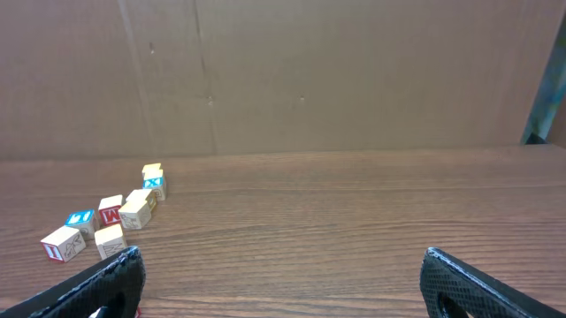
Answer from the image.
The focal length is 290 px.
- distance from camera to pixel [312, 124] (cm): 61
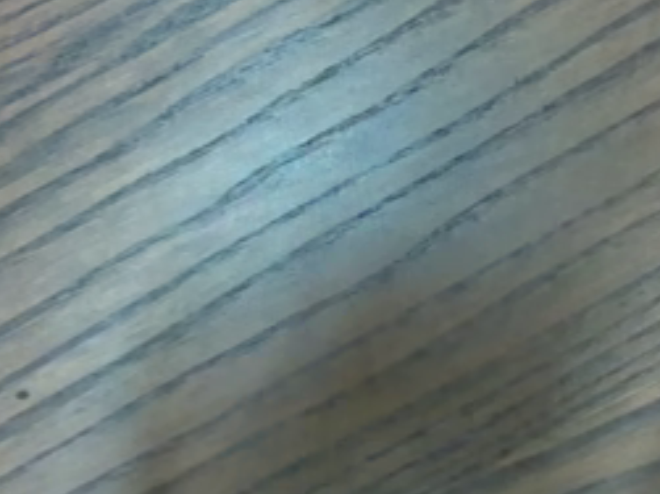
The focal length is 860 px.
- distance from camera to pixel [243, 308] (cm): 18
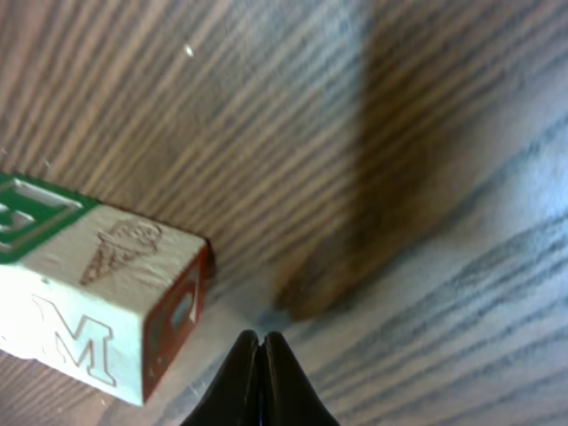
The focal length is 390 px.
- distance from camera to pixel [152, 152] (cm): 9
